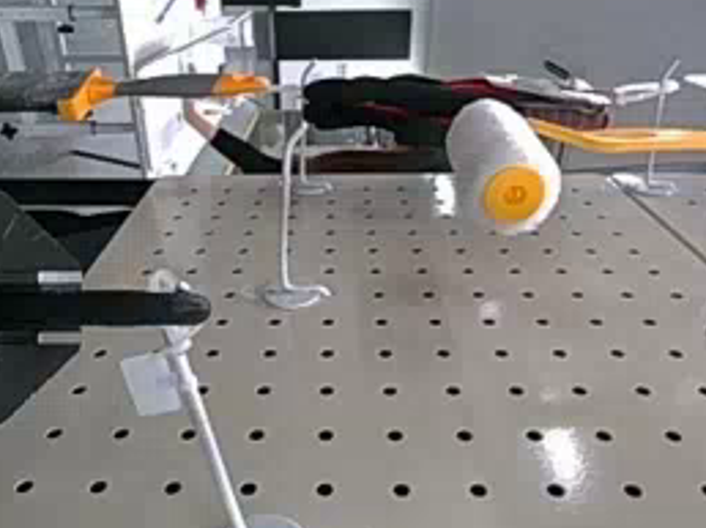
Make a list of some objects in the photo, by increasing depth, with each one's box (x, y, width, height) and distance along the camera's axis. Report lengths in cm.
white thread spool: [446, 98, 115, 137], 25.9 cm
white metal stand: [260, 123, 71, 186], 34.6 cm
white metal stand: [607, 57, 74, 140], 49.6 cm
white metal stand: [293, 60, 41, 137], 50.1 cm

